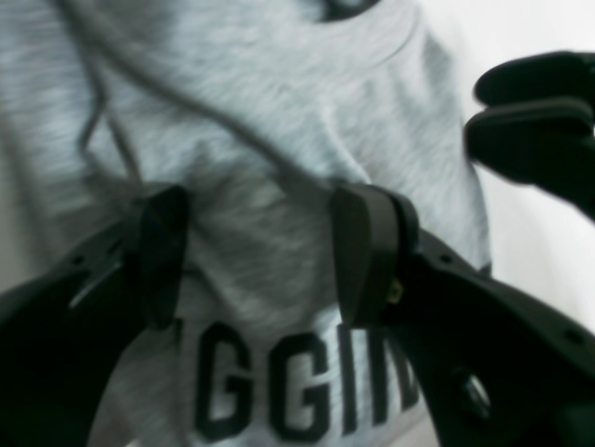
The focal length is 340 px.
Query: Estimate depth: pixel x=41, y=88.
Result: Looks like 10.0 centimetres.
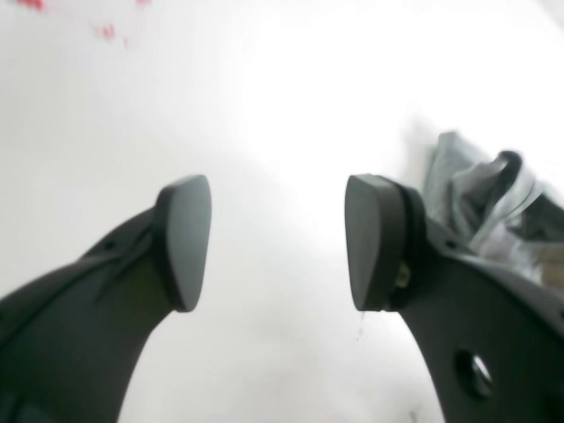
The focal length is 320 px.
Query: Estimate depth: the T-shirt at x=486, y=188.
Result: Looks like 31.8 centimetres.
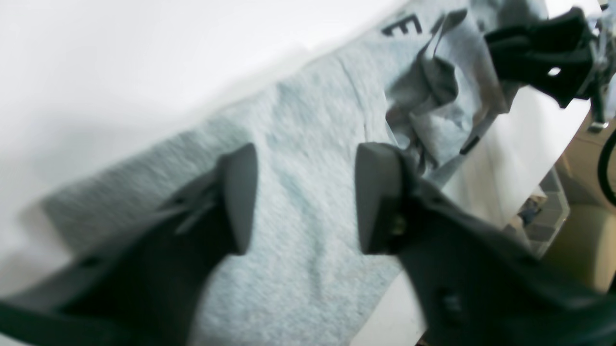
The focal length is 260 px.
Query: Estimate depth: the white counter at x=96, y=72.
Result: Looks like 15.3 centimetres.
